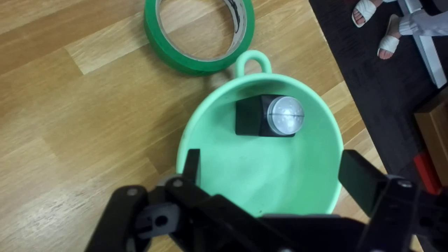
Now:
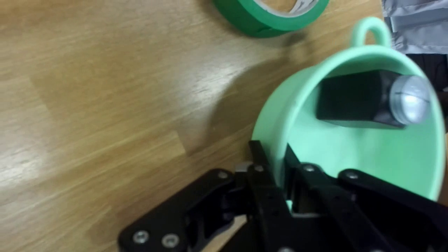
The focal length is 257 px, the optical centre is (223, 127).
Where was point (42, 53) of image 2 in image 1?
[48, 120]
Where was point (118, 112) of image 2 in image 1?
[103, 150]
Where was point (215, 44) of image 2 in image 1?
[168, 89]
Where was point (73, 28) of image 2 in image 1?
[65, 100]
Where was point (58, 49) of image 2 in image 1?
[58, 116]
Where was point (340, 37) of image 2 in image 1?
[281, 59]
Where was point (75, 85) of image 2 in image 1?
[71, 137]
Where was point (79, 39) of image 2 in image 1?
[70, 107]
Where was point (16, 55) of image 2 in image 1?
[33, 125]
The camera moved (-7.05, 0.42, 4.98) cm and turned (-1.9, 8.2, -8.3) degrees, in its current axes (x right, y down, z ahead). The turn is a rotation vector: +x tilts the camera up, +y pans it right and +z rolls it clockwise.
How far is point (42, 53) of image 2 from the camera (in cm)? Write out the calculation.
Match in image 1: (48, 120)
Lens distortion: small
Without the rotation = (48, 120) rotated by (1.9, -8.2, 8.3) degrees = (-9, 79)
Parallax in x = -9 - 42 = -51 px
Pixels from centre = -9 - 223 = -232 px
Depth = (focal length * move right - pixels from centre * move ahead) / parallax = (257 * (-7.05) - (-232) * 4.98) / (-51) = (-1811.85 - (-1155.36)) / (-51) = -656.49 / (-51) = 12.9 cm
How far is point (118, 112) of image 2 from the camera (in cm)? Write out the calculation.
Match in image 1: (103, 150)
Lens distortion: small
Without the rotation = (103, 150) rotated by (1.9, -8.2, 8.3) degrees = (53, 121)
Parallax in x = 53 - 118 = -65 px
Pixels from centre = 53 - 223 = -170 px
Depth = (focal length * move right - pixels from centre * move ahead) / parallax = (257 * (-7.05) - (-170) * 4.98) / (-65) = (-1811.85 - (-846.6)) / (-65) = -965.25 / (-65) = 14.8 cm
